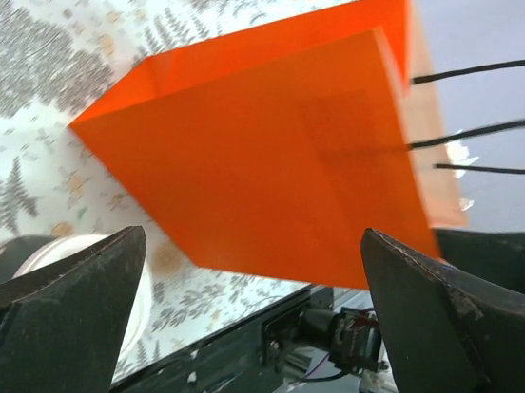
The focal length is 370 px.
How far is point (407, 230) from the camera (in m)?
0.236
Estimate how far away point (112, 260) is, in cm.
11.7
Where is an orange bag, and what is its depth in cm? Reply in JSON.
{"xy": [255, 139], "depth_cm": 23.5}
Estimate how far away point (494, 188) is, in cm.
65.9
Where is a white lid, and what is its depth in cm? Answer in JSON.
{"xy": [62, 248], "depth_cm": 20.8}
